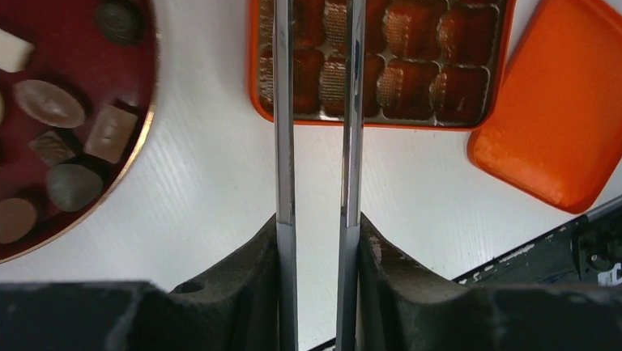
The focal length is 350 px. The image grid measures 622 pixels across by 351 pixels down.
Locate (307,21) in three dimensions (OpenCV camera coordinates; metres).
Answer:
(-0.002, -0.100, 0.227)

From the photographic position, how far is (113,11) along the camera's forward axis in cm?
21.8

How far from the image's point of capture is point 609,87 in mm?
346

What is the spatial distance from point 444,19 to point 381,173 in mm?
134

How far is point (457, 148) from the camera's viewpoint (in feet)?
1.072

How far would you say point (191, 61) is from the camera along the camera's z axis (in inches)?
9.94

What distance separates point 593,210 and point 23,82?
0.546 meters

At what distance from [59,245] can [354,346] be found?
25.4 cm

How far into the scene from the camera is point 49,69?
0.227 meters

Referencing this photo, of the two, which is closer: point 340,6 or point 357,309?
point 357,309

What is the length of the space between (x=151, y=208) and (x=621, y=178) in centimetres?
50.1

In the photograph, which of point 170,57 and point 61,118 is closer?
point 61,118

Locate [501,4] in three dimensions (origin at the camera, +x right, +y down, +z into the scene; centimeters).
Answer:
(13.7, -12.3, 24.3)

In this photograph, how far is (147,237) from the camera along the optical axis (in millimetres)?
280

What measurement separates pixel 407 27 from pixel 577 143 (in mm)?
252

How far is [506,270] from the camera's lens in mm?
386

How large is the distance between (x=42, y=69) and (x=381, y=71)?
0.222 m

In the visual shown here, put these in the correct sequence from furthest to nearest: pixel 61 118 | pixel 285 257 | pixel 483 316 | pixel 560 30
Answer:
pixel 560 30, pixel 61 118, pixel 285 257, pixel 483 316

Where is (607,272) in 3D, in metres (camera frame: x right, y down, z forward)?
(0.368, 0.120, 0.417)

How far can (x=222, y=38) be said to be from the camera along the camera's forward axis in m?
0.253

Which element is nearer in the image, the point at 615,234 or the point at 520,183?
the point at 520,183

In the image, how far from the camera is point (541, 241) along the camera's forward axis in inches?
15.27

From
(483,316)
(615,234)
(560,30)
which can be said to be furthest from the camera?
(615,234)
